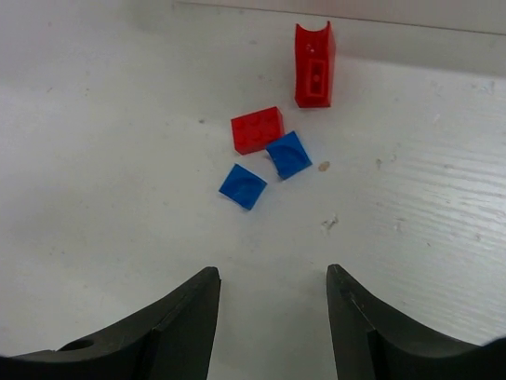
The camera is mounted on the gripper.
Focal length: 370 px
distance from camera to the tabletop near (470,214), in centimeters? 15.2cm, roughly.
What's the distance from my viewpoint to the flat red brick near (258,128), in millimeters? 173mm or so.
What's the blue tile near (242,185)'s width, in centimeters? Maybe 1.8cm.
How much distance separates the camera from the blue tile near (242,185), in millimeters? That's 173mm.
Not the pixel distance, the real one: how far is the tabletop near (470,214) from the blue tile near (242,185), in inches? Approximately 3.9in.
